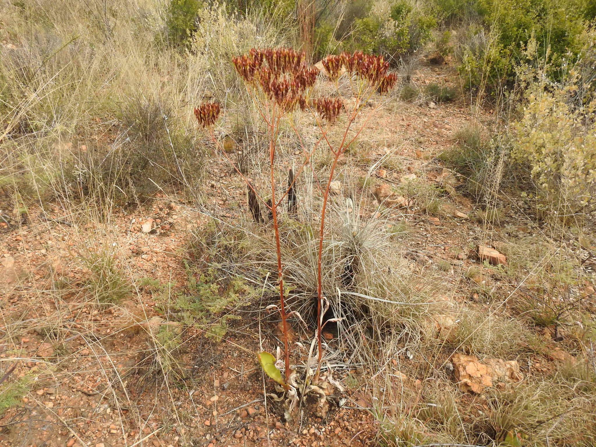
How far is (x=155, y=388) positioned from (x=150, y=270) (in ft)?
2.60

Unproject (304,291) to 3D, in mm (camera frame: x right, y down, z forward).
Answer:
(40, 396, 2107)

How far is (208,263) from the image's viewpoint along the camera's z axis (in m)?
2.00

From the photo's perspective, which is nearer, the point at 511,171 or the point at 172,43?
the point at 511,171

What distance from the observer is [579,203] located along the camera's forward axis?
2.73 meters

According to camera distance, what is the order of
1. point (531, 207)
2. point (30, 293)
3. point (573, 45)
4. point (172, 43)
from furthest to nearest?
point (172, 43) > point (573, 45) > point (531, 207) > point (30, 293)

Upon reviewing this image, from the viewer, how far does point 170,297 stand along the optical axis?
2.04 meters

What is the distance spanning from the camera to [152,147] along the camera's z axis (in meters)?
2.94

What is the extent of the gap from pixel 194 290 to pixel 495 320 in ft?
5.54

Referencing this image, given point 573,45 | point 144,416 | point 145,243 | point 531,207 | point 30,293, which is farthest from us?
point 573,45

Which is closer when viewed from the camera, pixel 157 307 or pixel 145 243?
pixel 157 307

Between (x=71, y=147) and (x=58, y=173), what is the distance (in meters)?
0.55

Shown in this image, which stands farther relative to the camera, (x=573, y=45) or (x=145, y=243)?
(x=573, y=45)

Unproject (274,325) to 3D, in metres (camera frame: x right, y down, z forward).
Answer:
(-0.13, 0.57, 2.03)

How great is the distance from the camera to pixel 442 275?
238cm

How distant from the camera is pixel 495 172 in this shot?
3.02 meters

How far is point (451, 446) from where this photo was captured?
1.37 metres

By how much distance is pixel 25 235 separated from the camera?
2.32 m

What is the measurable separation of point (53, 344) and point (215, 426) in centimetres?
88

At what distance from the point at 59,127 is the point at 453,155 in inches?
134

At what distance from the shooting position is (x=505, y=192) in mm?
3227

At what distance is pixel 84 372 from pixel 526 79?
4111mm

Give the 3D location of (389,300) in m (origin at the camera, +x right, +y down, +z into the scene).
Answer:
(0.51, 0.43, 1.99)
